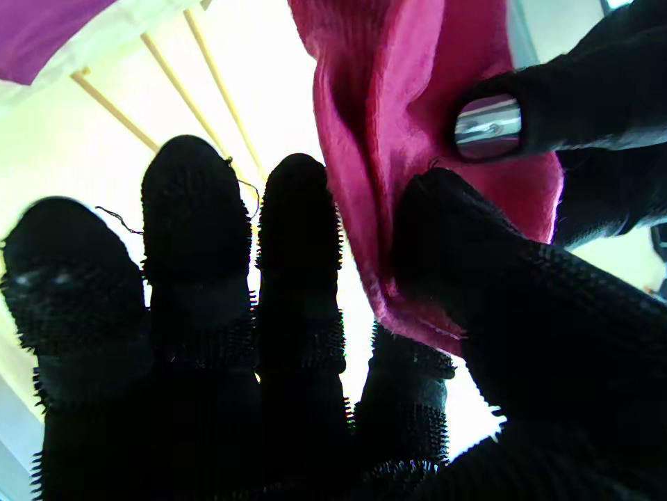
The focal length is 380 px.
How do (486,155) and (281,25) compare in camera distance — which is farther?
(281,25)

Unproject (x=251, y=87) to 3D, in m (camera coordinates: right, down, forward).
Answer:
(-0.120, -0.234, 0.542)

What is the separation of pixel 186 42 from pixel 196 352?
1.730 ft

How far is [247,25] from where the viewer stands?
1.722 feet

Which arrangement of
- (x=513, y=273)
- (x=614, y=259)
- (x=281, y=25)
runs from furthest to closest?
(x=614, y=259), (x=281, y=25), (x=513, y=273)

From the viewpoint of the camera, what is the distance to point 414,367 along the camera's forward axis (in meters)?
0.107

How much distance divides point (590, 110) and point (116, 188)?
51.2 centimetres

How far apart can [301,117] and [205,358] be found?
0.543 metres

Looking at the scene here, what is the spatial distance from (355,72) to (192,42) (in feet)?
1.700

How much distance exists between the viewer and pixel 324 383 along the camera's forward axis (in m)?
0.108

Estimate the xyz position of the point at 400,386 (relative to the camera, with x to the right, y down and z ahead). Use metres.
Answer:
(0.018, 0.037, 0.106)

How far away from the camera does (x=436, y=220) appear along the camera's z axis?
80mm

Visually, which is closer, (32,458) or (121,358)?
(121,358)

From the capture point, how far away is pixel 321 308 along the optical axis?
0.108 metres

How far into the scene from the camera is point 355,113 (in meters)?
0.079

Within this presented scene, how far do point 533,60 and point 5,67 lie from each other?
87.3 centimetres

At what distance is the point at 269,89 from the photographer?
21.82 inches

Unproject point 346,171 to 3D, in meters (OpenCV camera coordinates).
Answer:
(0.002, -0.016, 0.077)

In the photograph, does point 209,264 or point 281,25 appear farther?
point 281,25

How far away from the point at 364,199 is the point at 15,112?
1.695ft

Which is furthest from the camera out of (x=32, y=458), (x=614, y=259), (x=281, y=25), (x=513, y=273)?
(x=614, y=259)

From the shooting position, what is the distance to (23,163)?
0.417m

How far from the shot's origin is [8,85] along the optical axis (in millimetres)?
324
